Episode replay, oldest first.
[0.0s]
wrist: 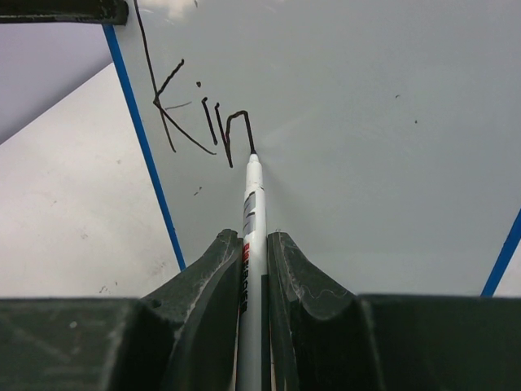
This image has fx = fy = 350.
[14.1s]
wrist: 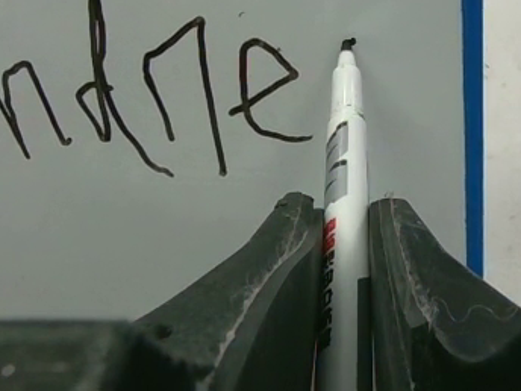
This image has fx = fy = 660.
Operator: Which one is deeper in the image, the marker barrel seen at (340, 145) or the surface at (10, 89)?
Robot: Between the surface at (10, 89) and the marker barrel seen at (340, 145), the one lying at greater depth is the surface at (10, 89).
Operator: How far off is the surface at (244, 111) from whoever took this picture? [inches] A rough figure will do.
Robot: The z-distance from the camera to the surface at (244, 111) is 8 inches.
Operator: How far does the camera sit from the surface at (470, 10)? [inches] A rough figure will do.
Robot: The depth of the surface at (470, 10) is 7 inches.
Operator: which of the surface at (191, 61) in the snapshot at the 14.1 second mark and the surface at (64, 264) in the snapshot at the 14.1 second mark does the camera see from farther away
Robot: Looking at the surface at (191, 61) in the snapshot at the 14.1 second mark and the surface at (64, 264) in the snapshot at the 14.1 second mark, the one further back is the surface at (64, 264) in the snapshot at the 14.1 second mark.
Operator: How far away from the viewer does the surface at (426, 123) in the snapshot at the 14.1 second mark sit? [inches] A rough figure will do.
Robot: The surface at (426, 123) in the snapshot at the 14.1 second mark lies at roughly 8 inches from the camera.
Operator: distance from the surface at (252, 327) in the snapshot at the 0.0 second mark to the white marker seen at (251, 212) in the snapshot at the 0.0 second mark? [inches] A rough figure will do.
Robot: The distance from the surface at (252, 327) in the snapshot at the 0.0 second mark to the white marker seen at (251, 212) in the snapshot at the 0.0 second mark is 2 inches.
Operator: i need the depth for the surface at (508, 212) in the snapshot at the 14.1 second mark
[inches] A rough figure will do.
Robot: Seen from the camera, the surface at (508, 212) in the snapshot at the 14.1 second mark lies at a depth of 15 inches.
